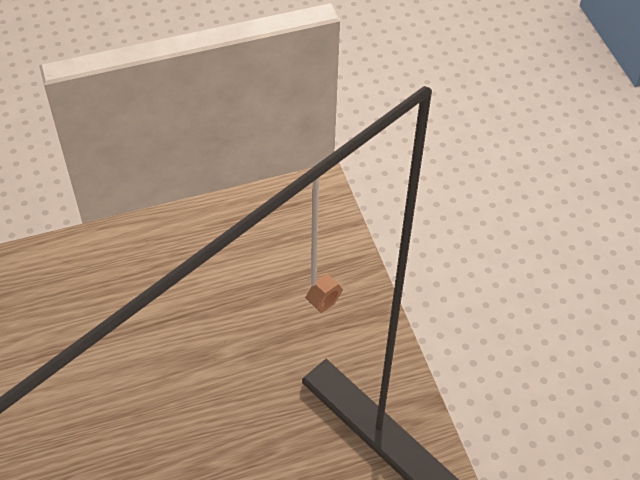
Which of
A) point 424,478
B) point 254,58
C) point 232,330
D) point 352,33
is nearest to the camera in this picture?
point 424,478

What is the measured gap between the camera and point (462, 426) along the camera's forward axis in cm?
184.4

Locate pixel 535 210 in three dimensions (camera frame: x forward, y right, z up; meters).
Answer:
(2.123, 0.433, 0.059)

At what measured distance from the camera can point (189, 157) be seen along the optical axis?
1682mm

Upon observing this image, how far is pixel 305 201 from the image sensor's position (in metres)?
1.058

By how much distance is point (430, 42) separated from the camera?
2.398 metres

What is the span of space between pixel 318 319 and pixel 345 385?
79 mm

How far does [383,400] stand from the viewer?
2.806 ft

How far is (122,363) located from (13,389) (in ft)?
1.626

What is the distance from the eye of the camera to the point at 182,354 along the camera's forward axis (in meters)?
0.954

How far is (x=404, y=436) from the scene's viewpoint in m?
0.898

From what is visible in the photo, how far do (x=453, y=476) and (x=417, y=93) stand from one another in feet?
1.385

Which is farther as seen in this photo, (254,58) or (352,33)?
(352,33)

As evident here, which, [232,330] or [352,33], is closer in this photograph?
[232,330]

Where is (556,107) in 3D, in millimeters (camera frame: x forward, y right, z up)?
(2288, 512, 287)

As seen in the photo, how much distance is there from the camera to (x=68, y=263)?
101.0 centimetres

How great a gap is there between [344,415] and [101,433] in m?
0.209

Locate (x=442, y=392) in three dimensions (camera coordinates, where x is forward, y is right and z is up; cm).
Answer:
(188.2, 21.8, -27.2)

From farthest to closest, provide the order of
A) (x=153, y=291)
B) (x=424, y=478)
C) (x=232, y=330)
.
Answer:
(x=232, y=330) → (x=424, y=478) → (x=153, y=291)

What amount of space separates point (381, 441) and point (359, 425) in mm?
23

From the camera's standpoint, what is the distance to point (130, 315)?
0.482 metres

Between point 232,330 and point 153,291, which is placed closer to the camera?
point 153,291

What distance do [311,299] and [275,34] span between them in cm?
97.3
